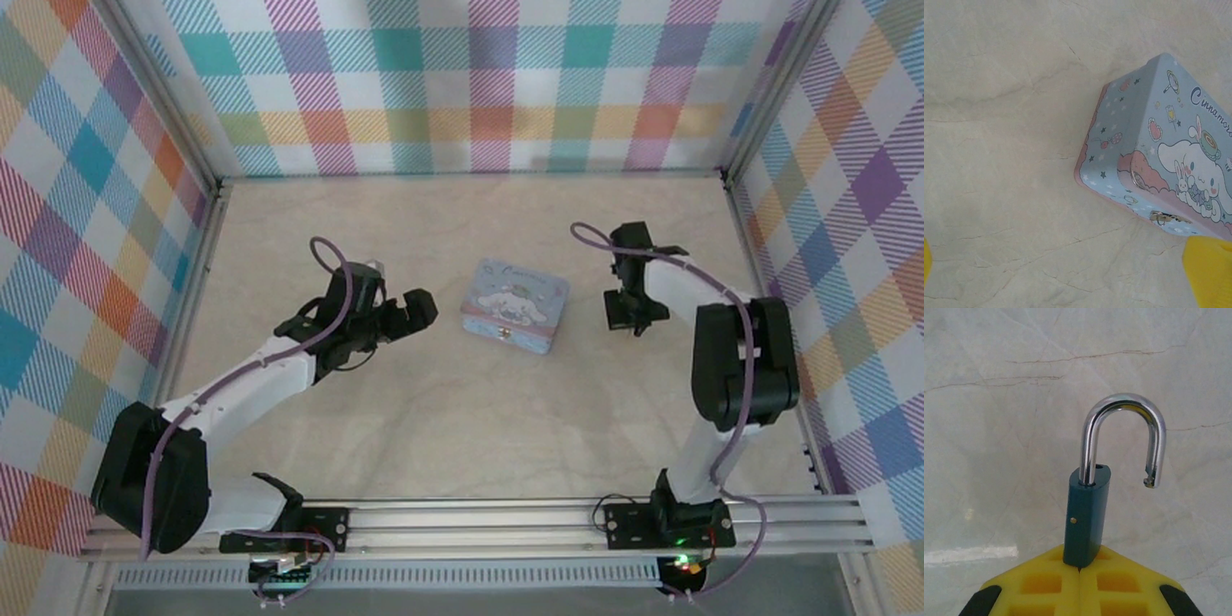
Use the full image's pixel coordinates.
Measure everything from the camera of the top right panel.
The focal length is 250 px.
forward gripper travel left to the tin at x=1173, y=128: 13 cm
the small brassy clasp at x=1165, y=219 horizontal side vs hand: right
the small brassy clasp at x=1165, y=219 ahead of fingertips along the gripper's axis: 12 cm
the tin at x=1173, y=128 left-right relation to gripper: right
